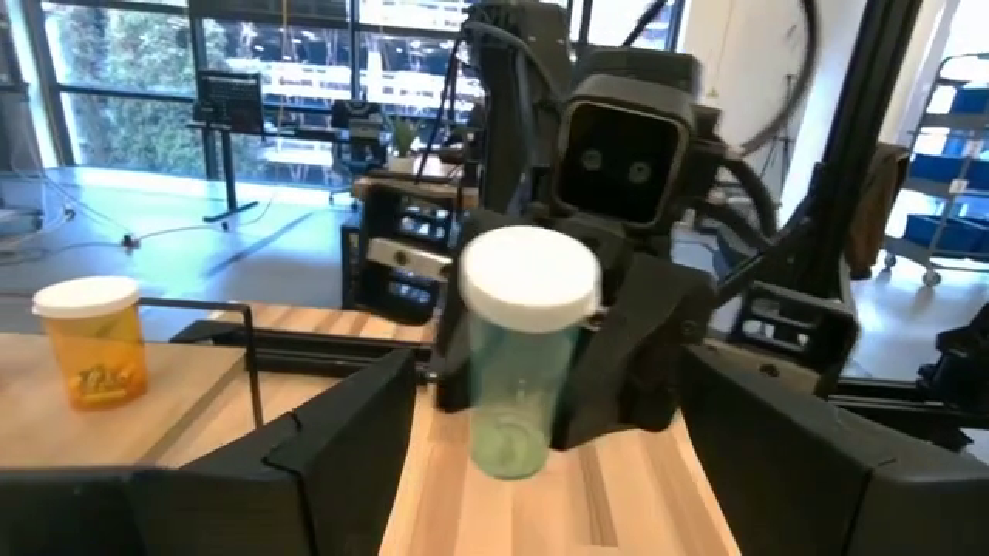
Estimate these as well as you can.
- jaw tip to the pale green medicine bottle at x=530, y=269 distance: 1.0 inches
